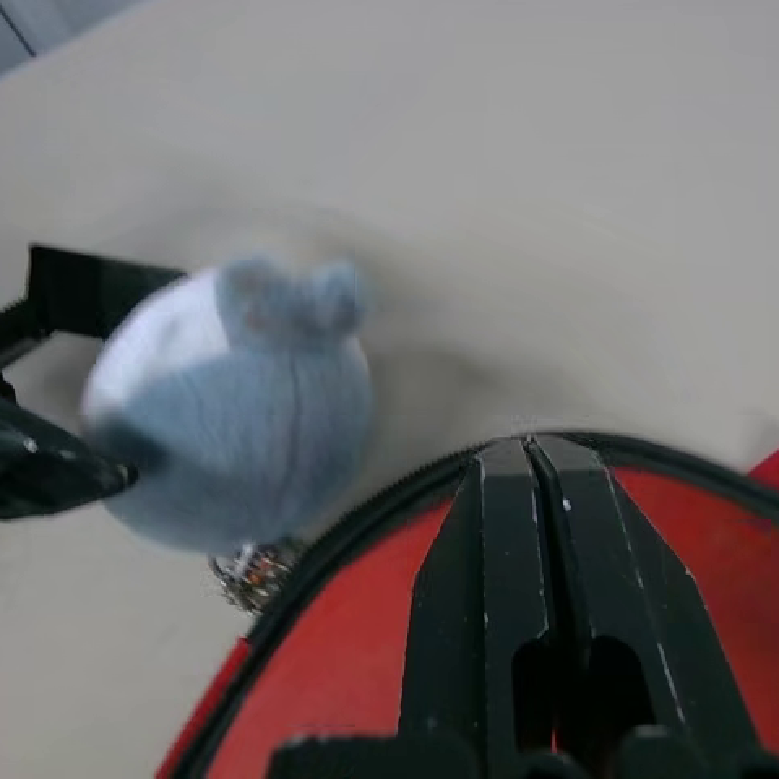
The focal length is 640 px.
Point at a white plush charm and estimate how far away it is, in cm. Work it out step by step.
Pixel: (229, 390)
Edges: (85, 421), (371, 394)
Span in pixels = √((371 - 85)² + (421 - 394)²) = 287 px
True span ≈ 7.1 cm
Distance = focal length × true span / span in pixels = 640 × 7.1 / 287 = 15.8 cm
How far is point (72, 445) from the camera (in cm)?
13.2
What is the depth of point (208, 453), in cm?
15.5
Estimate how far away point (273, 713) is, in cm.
14.8
